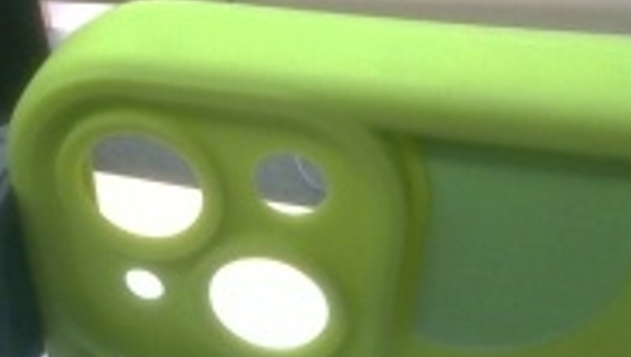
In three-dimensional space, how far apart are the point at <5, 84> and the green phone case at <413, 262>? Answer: approx 158.2 cm
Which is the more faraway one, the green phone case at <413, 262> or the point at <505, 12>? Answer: My answer is the point at <505, 12>.
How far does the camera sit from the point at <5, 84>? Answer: 150.4 cm or so.
